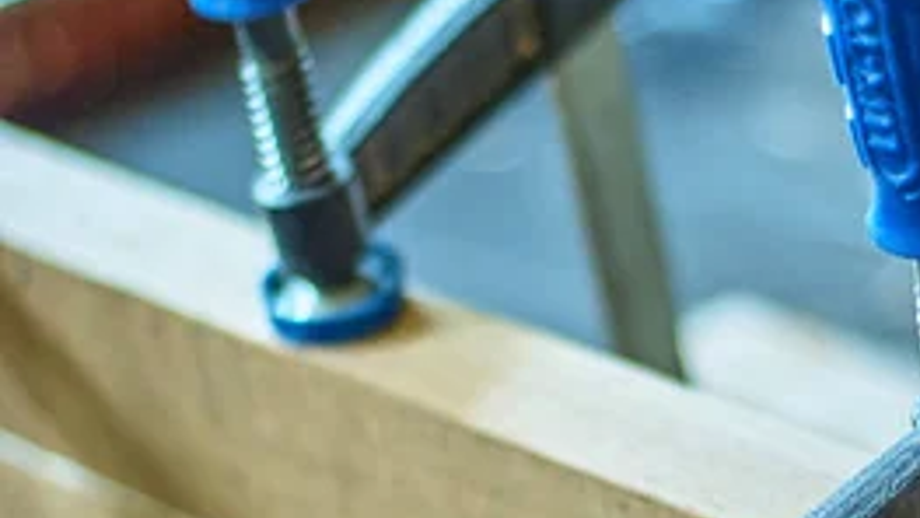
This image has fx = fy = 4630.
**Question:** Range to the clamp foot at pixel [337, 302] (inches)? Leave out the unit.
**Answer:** 44.8

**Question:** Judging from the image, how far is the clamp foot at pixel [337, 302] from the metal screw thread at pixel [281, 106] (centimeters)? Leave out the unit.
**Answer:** 5.4

